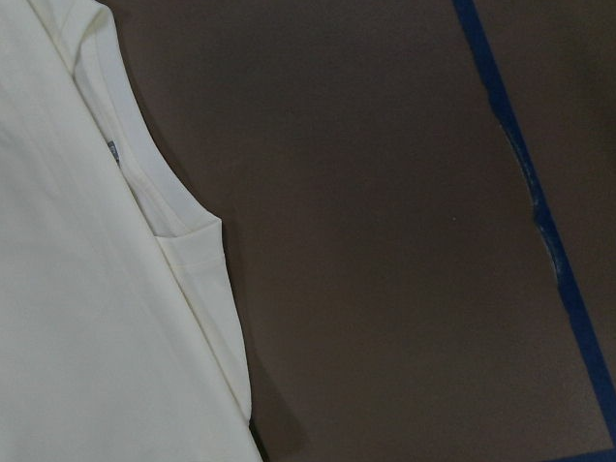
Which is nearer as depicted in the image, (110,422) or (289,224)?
(289,224)

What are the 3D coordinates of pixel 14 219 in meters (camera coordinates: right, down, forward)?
(-0.221, -0.009, 0.338)

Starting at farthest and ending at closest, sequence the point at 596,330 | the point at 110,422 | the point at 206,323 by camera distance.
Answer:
the point at 110,422 > the point at 206,323 > the point at 596,330

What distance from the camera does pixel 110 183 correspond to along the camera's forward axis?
314 millimetres

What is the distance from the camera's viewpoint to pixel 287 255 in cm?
28.7

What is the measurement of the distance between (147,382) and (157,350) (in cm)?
2.5

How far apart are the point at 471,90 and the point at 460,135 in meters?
0.03

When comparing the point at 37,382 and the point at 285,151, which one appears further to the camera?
the point at 37,382

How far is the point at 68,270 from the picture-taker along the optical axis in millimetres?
330

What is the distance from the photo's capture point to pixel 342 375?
0.28 metres

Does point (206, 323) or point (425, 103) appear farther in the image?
point (206, 323)

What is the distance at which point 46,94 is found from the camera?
12.56 inches

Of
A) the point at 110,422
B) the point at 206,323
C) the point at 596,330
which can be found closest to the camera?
the point at 596,330

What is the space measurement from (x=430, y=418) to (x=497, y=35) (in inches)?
8.83

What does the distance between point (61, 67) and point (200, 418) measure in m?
0.27

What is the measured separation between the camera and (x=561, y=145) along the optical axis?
23.9 cm

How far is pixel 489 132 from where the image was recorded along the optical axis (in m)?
0.25

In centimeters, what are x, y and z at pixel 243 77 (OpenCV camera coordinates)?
(-4.1, -9.7, 28.3)

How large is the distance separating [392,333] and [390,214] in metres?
0.07

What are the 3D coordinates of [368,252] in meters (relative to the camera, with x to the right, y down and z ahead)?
(0.037, 0.013, 0.273)

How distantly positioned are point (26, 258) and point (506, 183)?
0.34 metres

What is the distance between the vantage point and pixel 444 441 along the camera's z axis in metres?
0.27

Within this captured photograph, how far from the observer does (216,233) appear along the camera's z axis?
0.30 meters
